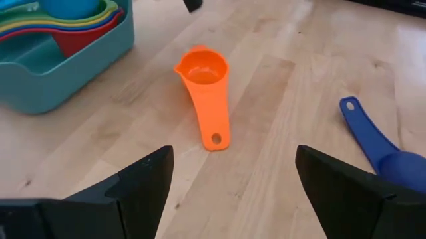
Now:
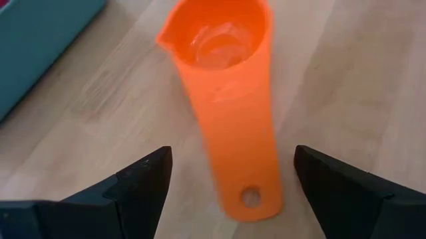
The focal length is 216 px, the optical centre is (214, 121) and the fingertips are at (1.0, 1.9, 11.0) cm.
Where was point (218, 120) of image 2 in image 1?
[203, 105]
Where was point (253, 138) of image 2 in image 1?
[219, 113]
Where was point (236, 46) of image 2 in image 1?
[211, 76]
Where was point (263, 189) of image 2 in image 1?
[222, 135]
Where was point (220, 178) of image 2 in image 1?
[202, 130]
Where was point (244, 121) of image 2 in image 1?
[215, 106]
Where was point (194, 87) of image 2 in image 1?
[191, 91]
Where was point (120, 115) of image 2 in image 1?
[144, 105]
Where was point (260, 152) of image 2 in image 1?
[221, 119]
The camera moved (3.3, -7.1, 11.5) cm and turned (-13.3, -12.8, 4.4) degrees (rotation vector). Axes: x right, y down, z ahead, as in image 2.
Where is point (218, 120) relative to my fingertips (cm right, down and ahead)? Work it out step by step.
Same point in image 1: (203, 105)
Lens distortion: small
With the camera's turn undone = (203, 105) rotated by (13.3, 12.8, -4.4) degrees = (249, 51)
Shift in y = 51 − 120 = -69 px
Pixels from centre = 51 − 121 = -70 px
Depth = (focal length × move down − pixels from centre × move ahead) ÷ shift = (216 × (-7.1) − (-70) × 11.5) ÷ (-69) = (-1533.6 − (-805)) ÷ (-69) = -728.6 ÷ (-69) = 10.6 cm
Right of the camera = (x − centre x) × depth ÷ focal length = (218 − 214) × 10.6 ÷ 216 = 0.2 cm
Down from the camera = (y − centre y) × depth ÷ focal length = (120 − 121) × 10.6 ÷ 216 = 0.0 cm
From the fingertips = (right, down, depth) − fingertips = (0.2, 0.0, 10.6) − (1.0, 1.9, 11.0) = (-0.8, -1.9, -0.4) cm
Would the fingertips close on that exact spot? no
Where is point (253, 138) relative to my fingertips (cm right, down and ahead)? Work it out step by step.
Same point in image 1: (219, 113)
Lens distortion: small
With the camera's turn undone = (219, 113) rotated by (13.3, 12.8, -4.4) degrees = (267, 58)
Shift in y = 58 − 138 = -80 px
Pixels from centre = 58 − 121 = -63 px
Depth = (focal length × move down − pixels from centre × move ahead) ÷ shift = (216 × (-7.1) − (-63) × 11.5) ÷ (-80) = (-1533.6 − (-724.5)) ÷ (-80) = -809.1 ÷ (-80) = 10.1 cm
Right of the camera = (x − centre x) × depth ÷ focal length = (253 − 214) × 10.1 ÷ 216 = 1.8 cm
Down from the camera = (y − centre y) × depth ÷ focal length = (138 − 121) × 10.1 ÷ 216 = 0.8 cm
From the fingertips = (right, down, depth) − fingertips = (1.8, 0.8, 10.1) − (1.0, 1.9, 11.0) = (0.8, -1.1, -0.9) cm
Would the fingertips close on that exact spot? maybe
